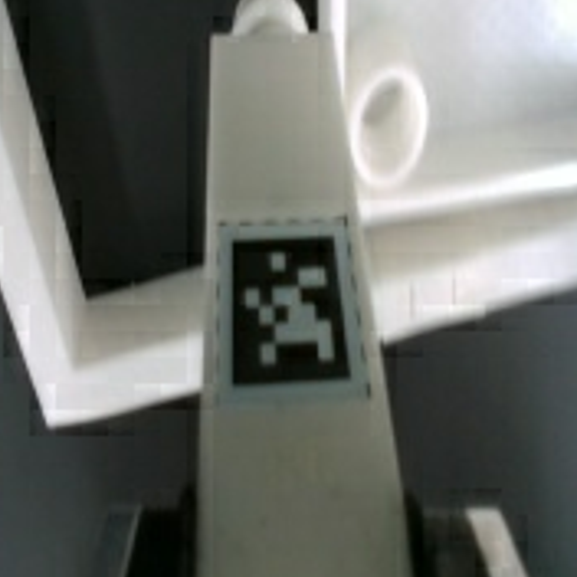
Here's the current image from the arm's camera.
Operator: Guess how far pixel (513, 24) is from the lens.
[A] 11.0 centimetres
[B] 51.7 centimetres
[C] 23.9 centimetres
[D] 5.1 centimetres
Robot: C
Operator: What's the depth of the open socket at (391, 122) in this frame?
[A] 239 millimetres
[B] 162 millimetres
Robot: A
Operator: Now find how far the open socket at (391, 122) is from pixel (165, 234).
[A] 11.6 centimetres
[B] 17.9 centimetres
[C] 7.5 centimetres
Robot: A
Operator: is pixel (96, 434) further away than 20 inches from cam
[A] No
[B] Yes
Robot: A
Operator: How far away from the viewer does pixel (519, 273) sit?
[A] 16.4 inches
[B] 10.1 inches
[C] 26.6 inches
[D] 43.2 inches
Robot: B
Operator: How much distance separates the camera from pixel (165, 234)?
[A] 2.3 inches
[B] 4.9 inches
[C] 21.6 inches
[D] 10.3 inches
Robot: D
